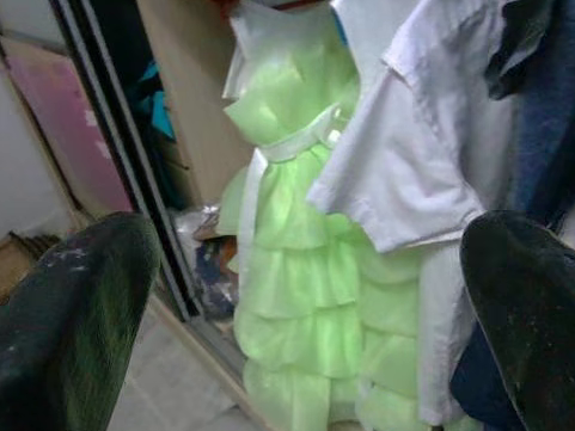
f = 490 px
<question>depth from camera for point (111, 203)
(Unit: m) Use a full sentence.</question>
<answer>From where the picture was taken, point (111, 203) is about 1.081 m away.</answer>
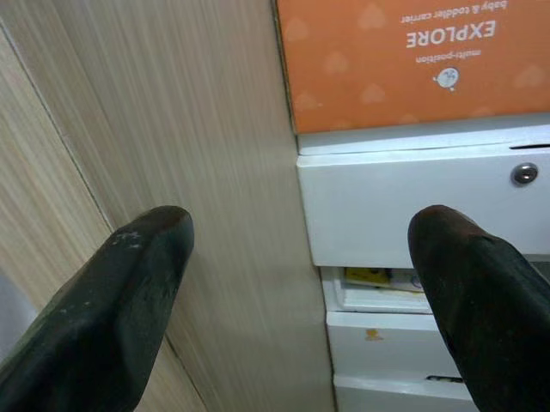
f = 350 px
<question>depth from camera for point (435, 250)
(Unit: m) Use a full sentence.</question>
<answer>From where the picture was taken, point (435, 250) is about 0.086 m away.</answer>
